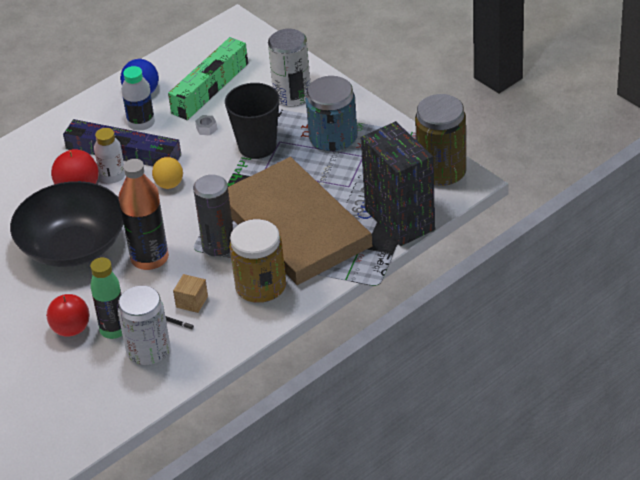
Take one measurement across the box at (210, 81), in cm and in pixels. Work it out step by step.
Physical size ≈ 5.9 cm
Edges: (197, 66), (219, 90)
Size in the image = √((219 − 197)² + (90 − 66)²) = 33 px
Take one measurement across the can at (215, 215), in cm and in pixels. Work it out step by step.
Physical size ≈ 5.2 cm
Edges: (197, 218), (230, 213)
Size in the image = √((230 − 197)² + (218 − 213)²) = 33 px
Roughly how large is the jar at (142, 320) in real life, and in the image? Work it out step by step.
Physical size ≈ 11.8 cm
Edges: (136, 286), (151, 363)
Size in the image = √((151 − 136)² + (363 − 286)²) = 78 px
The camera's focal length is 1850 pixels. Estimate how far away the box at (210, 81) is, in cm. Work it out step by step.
Depth = focal length × physical size / size in the image = 1850 × 5.9 / 33 = 330.8 cm
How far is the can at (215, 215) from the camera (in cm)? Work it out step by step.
Depth = focal length × physical size / size in the image = 1850 × 5.2 / 33 = 291.5 cm
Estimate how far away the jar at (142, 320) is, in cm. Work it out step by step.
Depth = focal length × physical size / size in the image = 1850 × 11.8 / 78 = 279.9 cm
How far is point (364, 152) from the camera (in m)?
2.857
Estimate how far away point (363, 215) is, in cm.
294.4
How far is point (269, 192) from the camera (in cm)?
295.3
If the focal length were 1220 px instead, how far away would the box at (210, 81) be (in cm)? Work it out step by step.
Depth = focal length × physical size / size in the image = 1220 × 5.9 / 33 = 218.1 cm
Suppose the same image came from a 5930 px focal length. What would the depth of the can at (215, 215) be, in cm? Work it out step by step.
Depth = focal length × physical size / size in the image = 5930 × 5.2 / 33 = 934.4 cm
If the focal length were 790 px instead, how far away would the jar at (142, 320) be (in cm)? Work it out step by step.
Depth = focal length × physical size / size in the image = 790 × 11.8 / 78 = 119.5 cm
